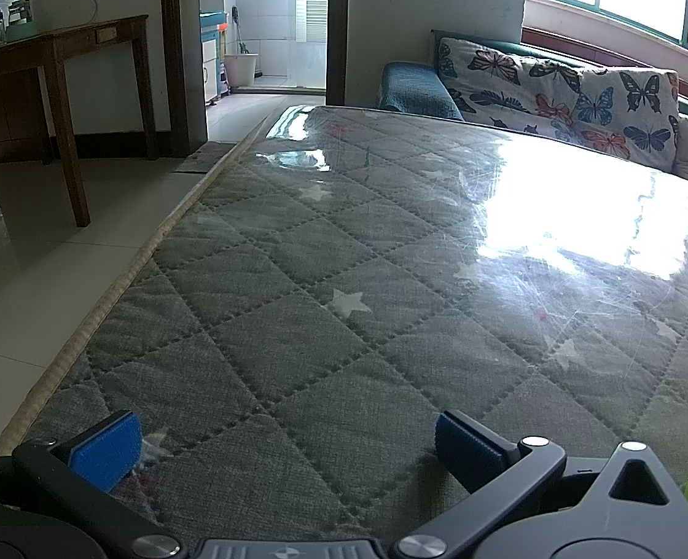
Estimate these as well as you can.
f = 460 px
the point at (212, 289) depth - 19.3 centimetres
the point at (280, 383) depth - 15.3 centimetres
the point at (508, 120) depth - 140.8 centimetres
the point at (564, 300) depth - 20.7 centimetres
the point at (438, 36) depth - 151.3 centimetres
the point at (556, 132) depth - 142.2 centimetres
